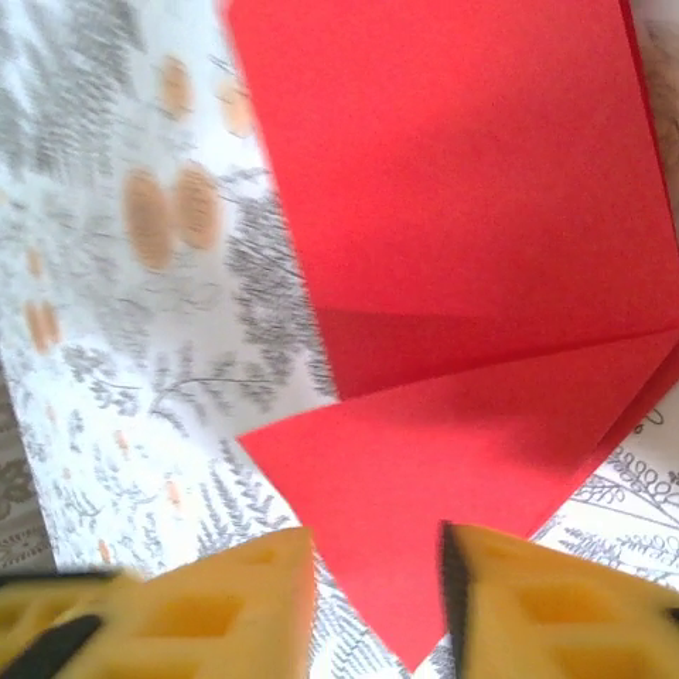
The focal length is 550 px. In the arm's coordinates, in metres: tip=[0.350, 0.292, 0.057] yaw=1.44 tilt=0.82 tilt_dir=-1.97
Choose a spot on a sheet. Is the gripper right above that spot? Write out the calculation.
Sheet: pixel (149, 310)
Where the gripper would land: (489, 483)
Offset right in the picture ≈ -0.178 m
Offset up in the picture ≈ 0.014 m
Picture right, in the arm's axes = (cos(yaw), sin(yaw)) = (cos(1.44), sin(1.44)) = (0.130, 0.991)
Picture up, in the arm's axes = (-sin(yaw), cos(yaw)) = (-0.991, 0.130)
Move = offset right · picture right + offset up · picture up = -0.178 · (0.130, 0.991) + 0.014 · (-0.991, 0.130) = (-0.037, -0.175) m
Target = tip + move = (0.350, 0.292) + (-0.037, -0.175) = (0.313, 0.117) m
Distance to move = √((-0.037)² + (-0.175)²) = 0.179 m
Lined up (within 0.02 m)? 0.179 ≥ 0.02, so no
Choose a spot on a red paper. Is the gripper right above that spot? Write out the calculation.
Red paper: pixel (463, 154)
Where the gripper would land: (489, 483)
Offset right in the picture ≈ -0.012 m
Offset up in the picture ≈ 0.066 m
Picture right, in the arm's axes = (cos(yaw), sin(yaw)) = (cos(1.44), sin(1.44)) = (0.130, 0.991)
Picture up, in the arm's axes = (-sin(yaw), cos(yaw)) = (-0.991, 0.130)
Move = offset right · picture right + offset up · picture up = -0.012 · (0.130, 0.991) + 0.066 · (-0.991, 0.130) = (-0.067, -0.003) m
Target = tip + move = (0.350, 0.292) + (-0.067, -0.003) = (0.283, 0.289) m
Distance to move = √((-0.067)² + (-0.003)²) = 0.067 m
Lined up (within 0.02 m)? 0.067 ≥ 0.02, so no
